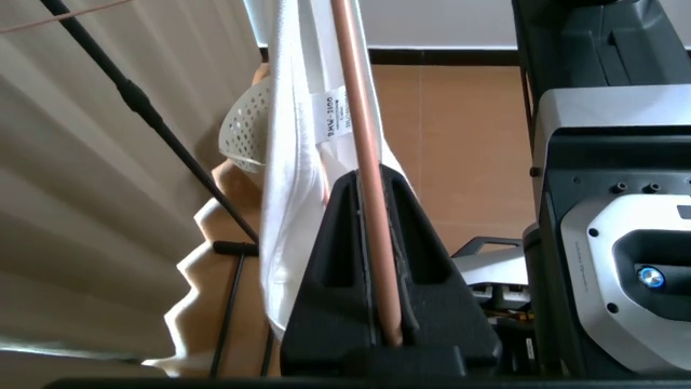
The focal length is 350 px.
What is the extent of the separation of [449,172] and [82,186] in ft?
3.938

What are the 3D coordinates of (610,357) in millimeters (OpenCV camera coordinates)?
(200, 122, 259)

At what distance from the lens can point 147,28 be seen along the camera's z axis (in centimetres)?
96.4

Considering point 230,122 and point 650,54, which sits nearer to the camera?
point 650,54

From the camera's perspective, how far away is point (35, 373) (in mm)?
716

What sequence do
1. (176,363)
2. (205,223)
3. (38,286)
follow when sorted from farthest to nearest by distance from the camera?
(205,223), (176,363), (38,286)

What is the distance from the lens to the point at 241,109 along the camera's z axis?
1.289 m

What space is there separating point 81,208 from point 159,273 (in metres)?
0.344

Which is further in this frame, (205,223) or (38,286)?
(205,223)

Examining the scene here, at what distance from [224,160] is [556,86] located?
1379mm

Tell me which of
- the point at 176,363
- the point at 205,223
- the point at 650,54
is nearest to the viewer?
the point at 650,54

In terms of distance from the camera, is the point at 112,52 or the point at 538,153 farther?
the point at 112,52

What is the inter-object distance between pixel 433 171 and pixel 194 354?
3.616 feet

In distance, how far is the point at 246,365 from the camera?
113.4 centimetres

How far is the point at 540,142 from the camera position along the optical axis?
0.365m

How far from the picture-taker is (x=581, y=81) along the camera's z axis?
0.365 m

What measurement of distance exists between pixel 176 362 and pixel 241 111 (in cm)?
89.5

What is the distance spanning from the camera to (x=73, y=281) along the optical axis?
0.836m

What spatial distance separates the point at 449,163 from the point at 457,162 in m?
0.031

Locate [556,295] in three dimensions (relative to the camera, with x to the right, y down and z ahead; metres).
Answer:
(0.192, 0.091, 0.312)

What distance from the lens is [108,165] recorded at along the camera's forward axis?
842 mm

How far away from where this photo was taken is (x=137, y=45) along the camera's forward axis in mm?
953

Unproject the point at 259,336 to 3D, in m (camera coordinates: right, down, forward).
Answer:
(-0.280, 0.479, 1.175)
